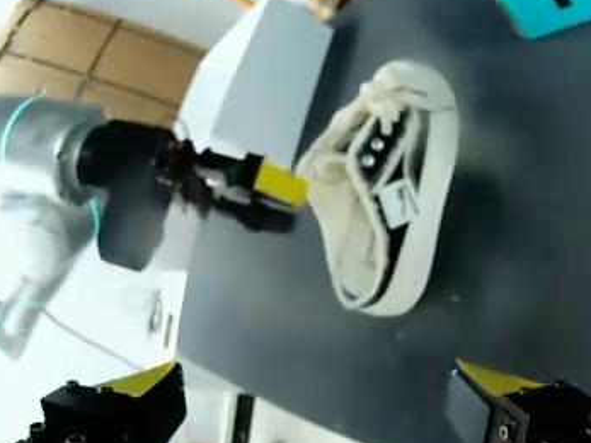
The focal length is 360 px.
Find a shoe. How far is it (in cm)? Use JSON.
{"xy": [377, 171], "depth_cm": 28.0}
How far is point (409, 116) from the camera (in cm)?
29.5
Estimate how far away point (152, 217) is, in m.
0.258
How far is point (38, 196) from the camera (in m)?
0.259
